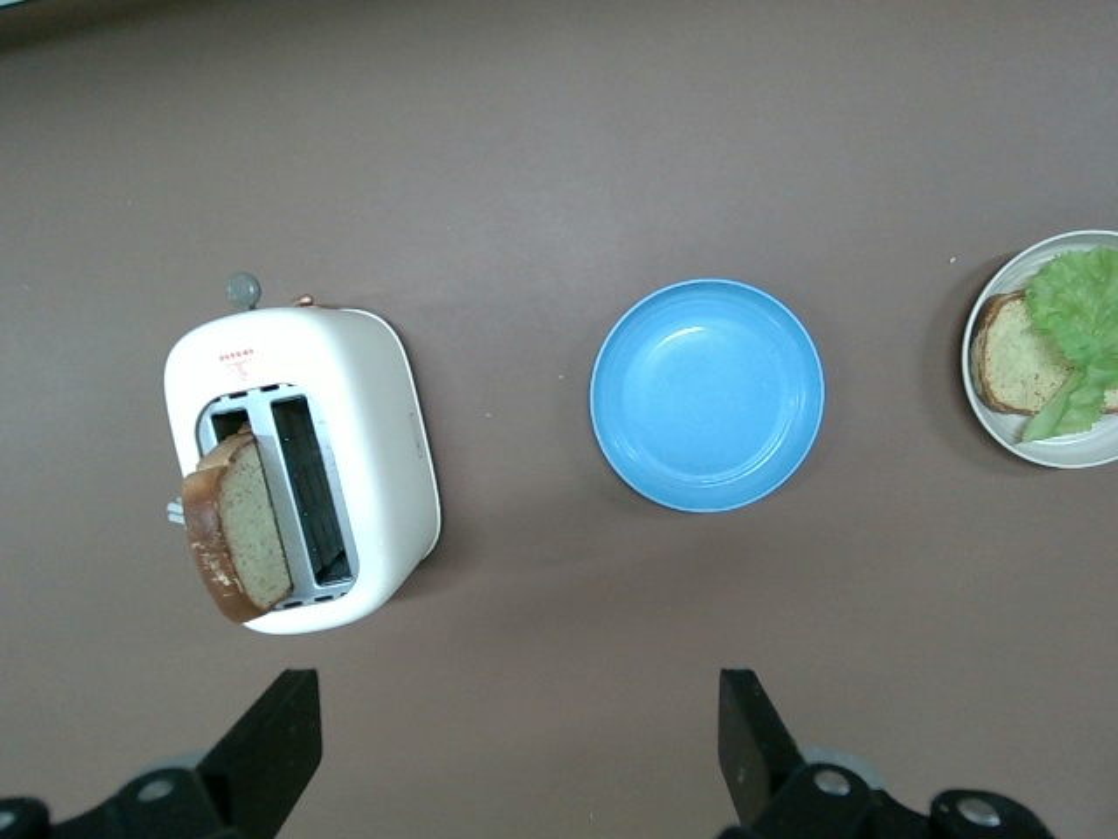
Operator: If the image's left-right axis were kept as is, which side of the bread slice at (227, 502) would the ruffled lettuce leaf at (1073, 292) be on: left or right?
Robot: Right
Operator: Placing cropped thumbnails of the toaster at (320, 383) and the ruffled lettuce leaf at (1073, 292) side by side in their original left-to-right order, which would be at the right end, the toaster at (320, 383) or the ruffled lettuce leaf at (1073, 292)?
Robot: The ruffled lettuce leaf
Operator: Does the left side of the frame lie nearer to the bread slice at (227, 502) than the right side does?
Robot: Yes
